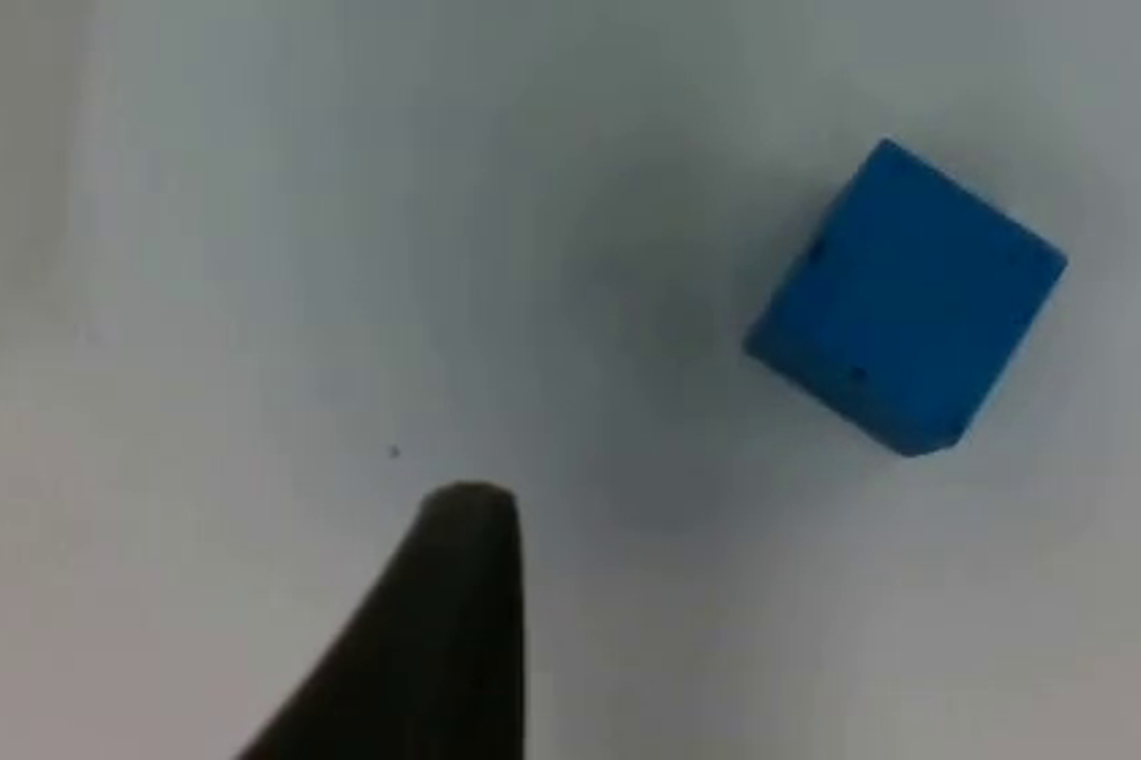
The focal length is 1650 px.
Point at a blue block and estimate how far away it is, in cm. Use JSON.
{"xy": [902, 295], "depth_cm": 35.5}
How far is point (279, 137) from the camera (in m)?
0.413
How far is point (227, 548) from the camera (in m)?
0.387
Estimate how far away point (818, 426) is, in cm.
39.9
